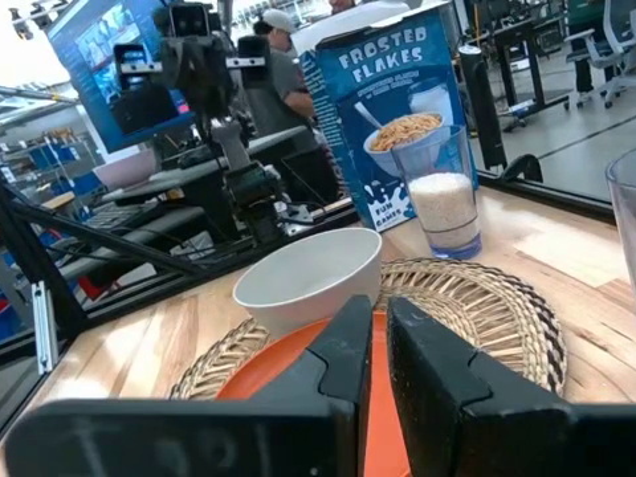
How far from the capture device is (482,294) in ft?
1.368

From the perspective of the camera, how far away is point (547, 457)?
0.138 ft

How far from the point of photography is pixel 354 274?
0.404 m

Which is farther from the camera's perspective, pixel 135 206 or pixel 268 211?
pixel 135 206

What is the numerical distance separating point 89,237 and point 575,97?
5383mm

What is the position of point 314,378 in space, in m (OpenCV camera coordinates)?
(0.000, 0.021, 0.063)

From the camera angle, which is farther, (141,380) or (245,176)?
(245,176)

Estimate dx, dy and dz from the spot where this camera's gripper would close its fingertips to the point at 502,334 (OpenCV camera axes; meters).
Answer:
(0.140, 0.062, 0.244)

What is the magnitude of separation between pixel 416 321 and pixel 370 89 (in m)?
0.581

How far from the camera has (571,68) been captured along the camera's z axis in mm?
4561

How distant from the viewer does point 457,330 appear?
381 millimetres

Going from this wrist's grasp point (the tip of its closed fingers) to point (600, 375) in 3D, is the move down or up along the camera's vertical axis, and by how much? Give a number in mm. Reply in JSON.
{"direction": "down", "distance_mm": 76}

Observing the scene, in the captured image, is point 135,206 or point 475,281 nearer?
point 475,281

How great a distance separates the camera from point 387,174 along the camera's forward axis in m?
0.653

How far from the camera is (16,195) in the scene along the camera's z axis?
71.1 centimetres

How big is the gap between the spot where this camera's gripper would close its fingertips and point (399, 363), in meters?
0.018

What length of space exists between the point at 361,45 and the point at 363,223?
0.858ft

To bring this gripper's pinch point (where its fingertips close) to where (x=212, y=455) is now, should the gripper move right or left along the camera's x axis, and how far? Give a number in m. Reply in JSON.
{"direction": "left", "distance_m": 0.024}

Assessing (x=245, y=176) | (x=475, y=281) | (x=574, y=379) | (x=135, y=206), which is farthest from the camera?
(x=135, y=206)

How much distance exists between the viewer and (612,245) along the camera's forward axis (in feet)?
1.397

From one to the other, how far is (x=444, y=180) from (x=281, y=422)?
48.5 cm

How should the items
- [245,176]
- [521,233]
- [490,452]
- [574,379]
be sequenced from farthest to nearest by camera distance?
[245,176], [521,233], [574,379], [490,452]

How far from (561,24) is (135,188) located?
485.3 centimetres

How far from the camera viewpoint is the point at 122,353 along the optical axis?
63.2 cm

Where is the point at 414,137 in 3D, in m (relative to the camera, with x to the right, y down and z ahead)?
(0.140, -0.147, 0.619)

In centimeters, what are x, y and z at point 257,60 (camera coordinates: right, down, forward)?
(-7.8, -23.3, 56.6)

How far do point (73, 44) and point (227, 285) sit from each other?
128.4cm
